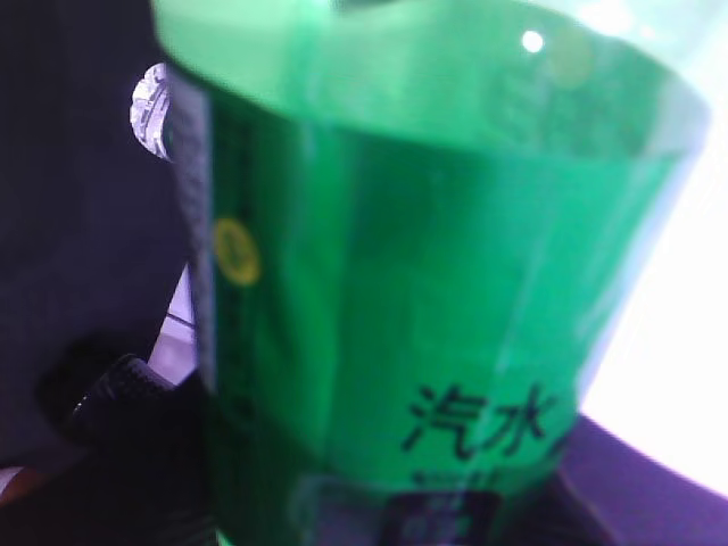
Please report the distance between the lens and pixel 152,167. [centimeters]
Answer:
Around 33.4 centimeters.
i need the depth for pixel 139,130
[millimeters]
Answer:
305 millimeters from the camera.
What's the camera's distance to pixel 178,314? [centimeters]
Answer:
Around 41.1 centimeters.
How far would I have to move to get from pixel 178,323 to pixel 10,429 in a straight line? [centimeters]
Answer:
Close to 12.5 centimeters.
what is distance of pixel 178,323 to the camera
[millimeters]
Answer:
It's roughly 409 millimeters from the lens.
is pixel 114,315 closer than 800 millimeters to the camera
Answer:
yes
